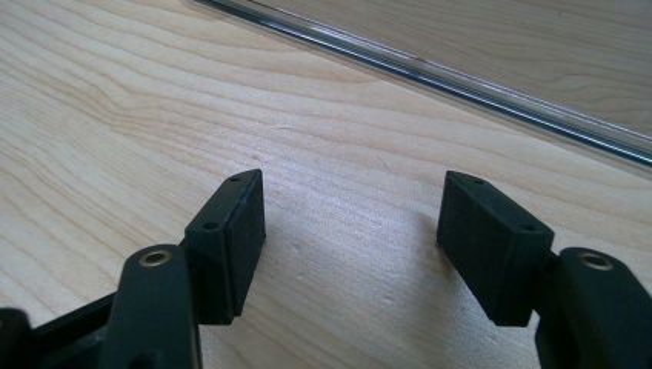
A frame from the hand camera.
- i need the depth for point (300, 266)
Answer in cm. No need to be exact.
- About 10 centimetres.
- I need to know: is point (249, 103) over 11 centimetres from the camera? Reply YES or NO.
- YES.
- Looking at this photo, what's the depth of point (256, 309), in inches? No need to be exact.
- I'd estimate 4 inches.
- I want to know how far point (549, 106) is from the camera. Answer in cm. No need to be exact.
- Somewhere near 13 centimetres.
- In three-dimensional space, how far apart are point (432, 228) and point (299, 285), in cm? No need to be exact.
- That's roughly 5 centimetres.
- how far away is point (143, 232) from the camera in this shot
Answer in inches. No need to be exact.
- The depth is 4 inches.
